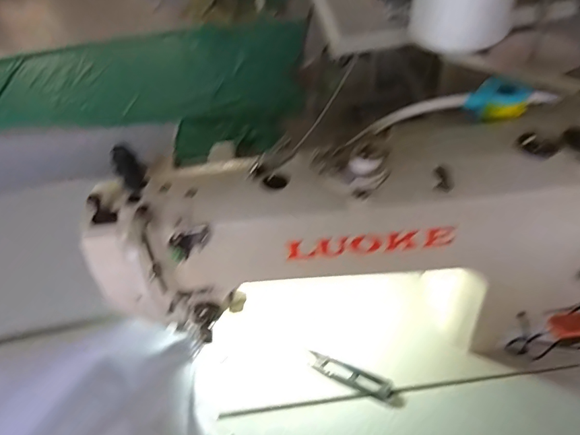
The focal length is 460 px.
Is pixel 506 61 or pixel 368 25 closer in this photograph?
pixel 506 61

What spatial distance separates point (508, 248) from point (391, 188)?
11.4 centimetres

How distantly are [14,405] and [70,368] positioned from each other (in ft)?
0.20

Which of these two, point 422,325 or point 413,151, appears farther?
point 422,325

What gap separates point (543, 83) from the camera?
721 millimetres

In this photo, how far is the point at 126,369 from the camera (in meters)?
0.49

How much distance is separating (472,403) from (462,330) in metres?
0.07

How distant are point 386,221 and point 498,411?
23.8 cm

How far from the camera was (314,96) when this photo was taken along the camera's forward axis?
77.33 inches

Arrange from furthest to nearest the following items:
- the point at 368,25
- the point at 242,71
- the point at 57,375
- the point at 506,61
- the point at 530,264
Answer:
the point at 242,71 → the point at 368,25 → the point at 506,61 → the point at 57,375 → the point at 530,264

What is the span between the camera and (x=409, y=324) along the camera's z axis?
52.5 centimetres

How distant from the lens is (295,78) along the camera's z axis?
100.51 inches

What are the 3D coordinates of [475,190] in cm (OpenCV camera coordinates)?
(13.3, -1.9, 33.3)

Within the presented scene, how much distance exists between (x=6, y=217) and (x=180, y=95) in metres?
1.73

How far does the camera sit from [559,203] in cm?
33.9

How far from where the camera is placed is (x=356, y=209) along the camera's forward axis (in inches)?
13.41

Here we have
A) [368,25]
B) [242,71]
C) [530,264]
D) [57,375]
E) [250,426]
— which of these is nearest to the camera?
[530,264]

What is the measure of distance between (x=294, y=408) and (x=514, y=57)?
2.034ft

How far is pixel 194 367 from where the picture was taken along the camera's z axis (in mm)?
489

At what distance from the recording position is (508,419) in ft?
1.37

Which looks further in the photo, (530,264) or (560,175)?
(530,264)

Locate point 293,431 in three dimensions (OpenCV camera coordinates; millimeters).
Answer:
(4, 209, 434)

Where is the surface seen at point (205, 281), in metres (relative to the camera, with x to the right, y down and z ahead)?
(-0.069, 0.053, 0.377)
